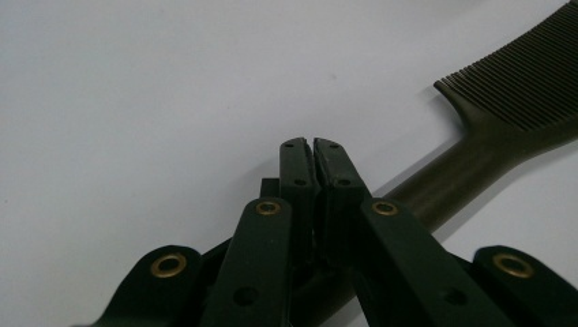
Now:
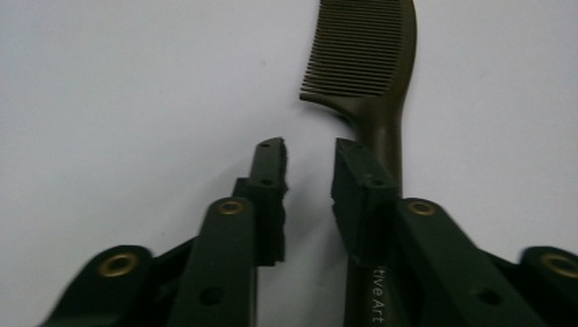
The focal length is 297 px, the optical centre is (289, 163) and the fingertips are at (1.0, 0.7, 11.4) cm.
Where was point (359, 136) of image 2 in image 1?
[456, 149]
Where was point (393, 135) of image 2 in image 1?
[493, 166]
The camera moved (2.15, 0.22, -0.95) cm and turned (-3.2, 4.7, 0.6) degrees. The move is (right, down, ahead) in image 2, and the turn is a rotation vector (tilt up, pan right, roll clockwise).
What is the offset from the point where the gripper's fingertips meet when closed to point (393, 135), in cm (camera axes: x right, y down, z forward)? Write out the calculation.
Match in image 1: (493, 166)
Lens distortion: small
Without the rotation = (493, 166) rotated by (3.2, -4.7, -0.6) degrees = (459, 148)
Parallax in x = 459 - 393 = 66 px
Pixels from centre = 459 - 289 = 170 px
Depth = (focal length * move right - pixels from centre * move ahead) / parallax = (297 * 2.15 - 170 * (-0.95)) / 66 = (638.55 - (-161.5)) / 66 = 800.05 / 66 = 12.1 cm
Right of the camera = (x - centre x) * depth / focal length = (393 - 289) * 12.1 / 297 = 4.2 cm
Down from the camera = (y - centre y) * depth / focal length = (135 - 163) * 12.1 / 297 = -1.1 cm
Offset = (right, down, depth) - fingertips = (4.2, -1.1, 12.1) - (1.0, 0.7, 11.4) = (3.2, -1.8, 0.7) cm
Between the fingers? maybe
